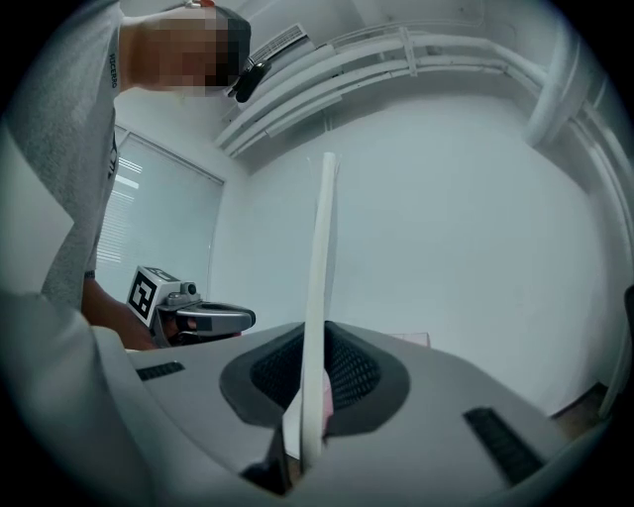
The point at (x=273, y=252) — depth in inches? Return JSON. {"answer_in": 43.2}
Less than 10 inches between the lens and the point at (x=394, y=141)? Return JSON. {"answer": false}
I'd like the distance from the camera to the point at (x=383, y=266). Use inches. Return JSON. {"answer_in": 28.1}
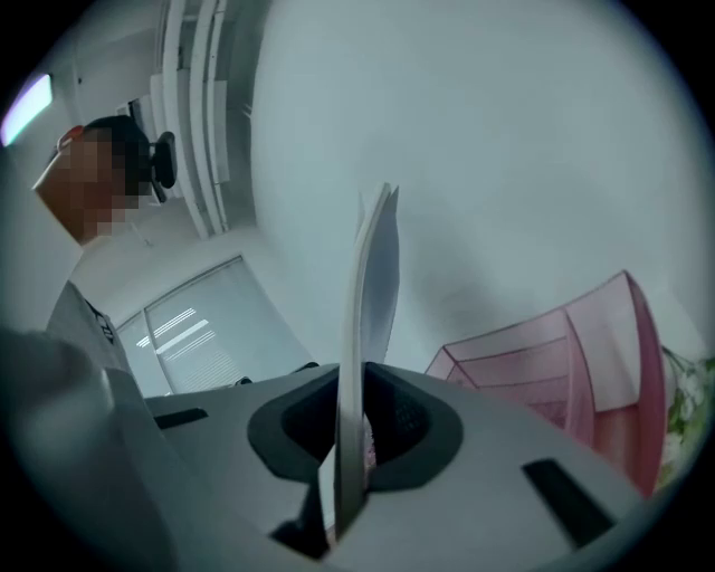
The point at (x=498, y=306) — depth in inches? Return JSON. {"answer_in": 13.2}
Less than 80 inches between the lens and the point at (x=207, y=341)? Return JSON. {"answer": true}
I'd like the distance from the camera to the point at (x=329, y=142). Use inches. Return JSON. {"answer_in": 17.1}
